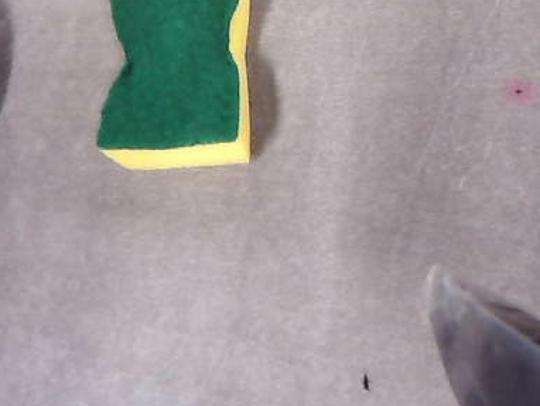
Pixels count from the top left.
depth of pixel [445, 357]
0.130 metres
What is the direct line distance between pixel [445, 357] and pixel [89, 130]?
0.235 metres
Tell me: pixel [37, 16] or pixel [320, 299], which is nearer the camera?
pixel [320, 299]
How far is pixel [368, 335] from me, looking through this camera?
0.264 metres
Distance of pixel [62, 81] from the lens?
0.328 metres
